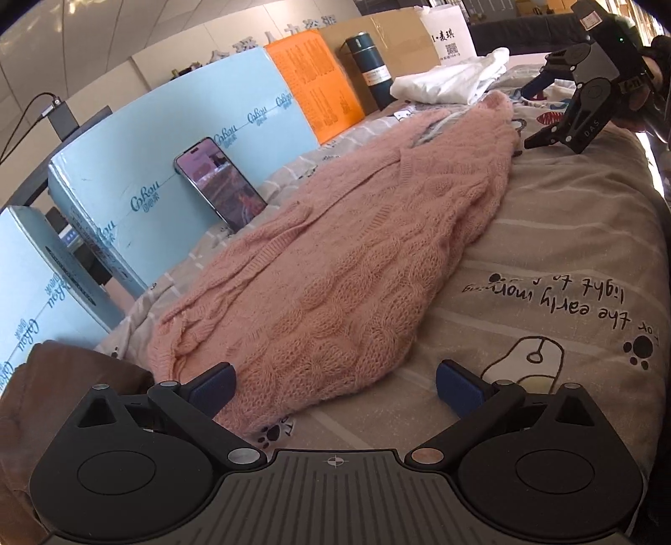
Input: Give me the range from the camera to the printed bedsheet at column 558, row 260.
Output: 5.9 inches
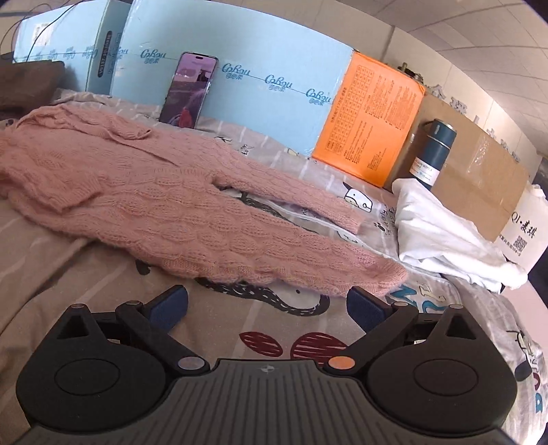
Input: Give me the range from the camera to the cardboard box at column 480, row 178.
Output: 19.0 inches
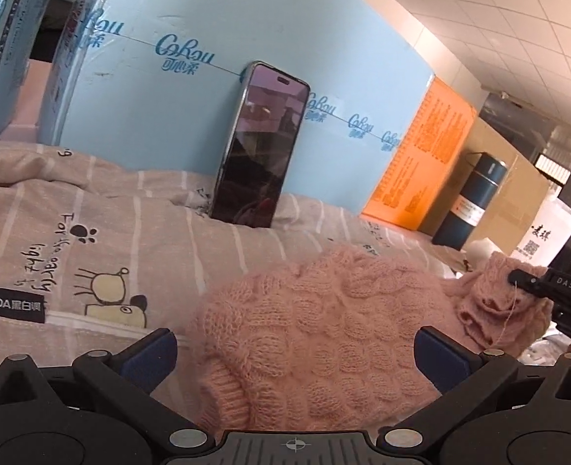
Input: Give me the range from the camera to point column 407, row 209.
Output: 27.2 inches
